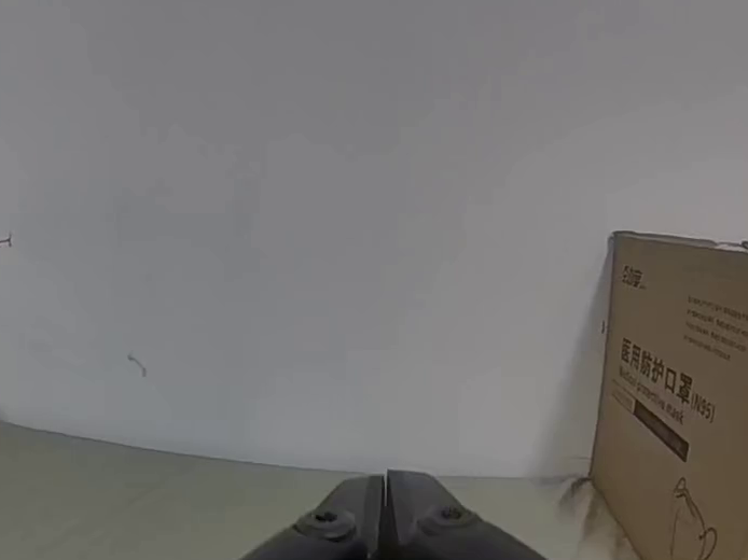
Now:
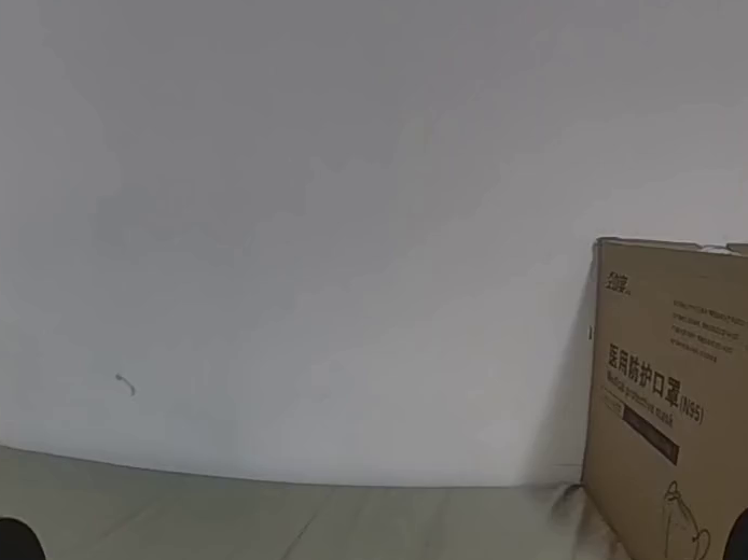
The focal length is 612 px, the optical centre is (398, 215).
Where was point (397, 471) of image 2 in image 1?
[405, 458]
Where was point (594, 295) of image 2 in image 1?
[608, 289]
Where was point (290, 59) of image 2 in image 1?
[309, 44]
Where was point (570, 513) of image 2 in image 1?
[578, 506]
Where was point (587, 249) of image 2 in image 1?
[603, 242]
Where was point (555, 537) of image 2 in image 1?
[562, 529]
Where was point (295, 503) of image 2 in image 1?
[303, 488]
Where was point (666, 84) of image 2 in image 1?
[686, 79]
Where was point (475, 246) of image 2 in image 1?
[491, 235]
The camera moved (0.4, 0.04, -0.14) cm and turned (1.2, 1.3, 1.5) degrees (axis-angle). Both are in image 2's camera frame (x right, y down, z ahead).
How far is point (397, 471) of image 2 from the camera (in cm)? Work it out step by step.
In image 1: (405, 458)
Lens distortion: too large to triangulate
Estimated depth ≈ 113.5 cm
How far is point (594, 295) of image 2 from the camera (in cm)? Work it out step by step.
In image 1: (608, 289)
Lens distortion: too large to triangulate
Estimated depth ≈ 115.4 cm
